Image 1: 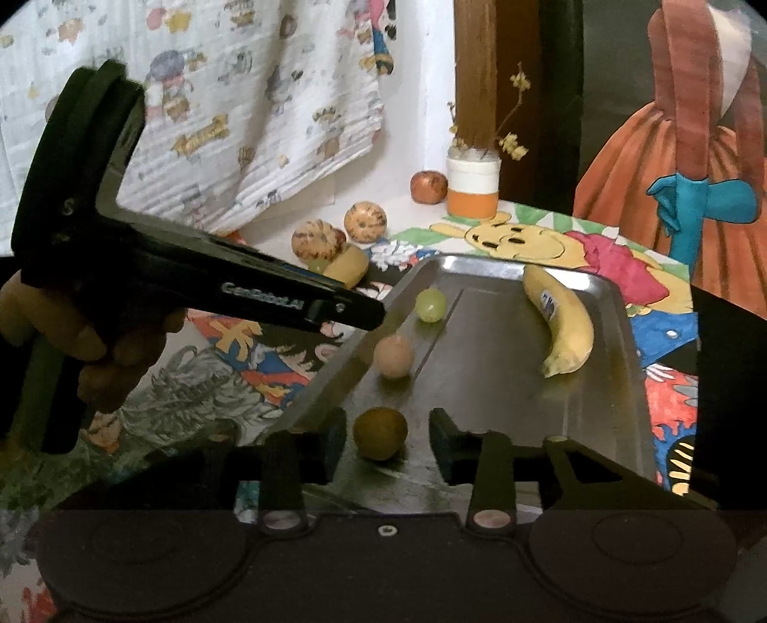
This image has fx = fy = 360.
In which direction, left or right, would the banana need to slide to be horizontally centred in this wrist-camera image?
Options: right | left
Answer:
left
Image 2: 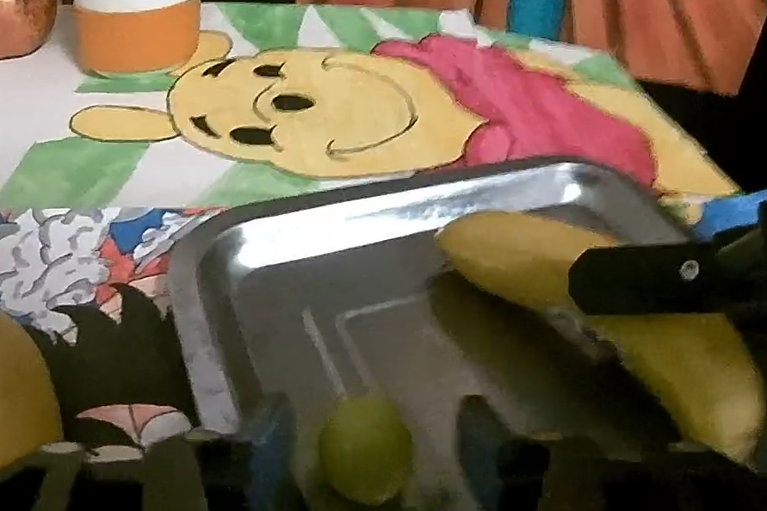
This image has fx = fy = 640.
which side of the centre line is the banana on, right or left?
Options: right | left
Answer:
left
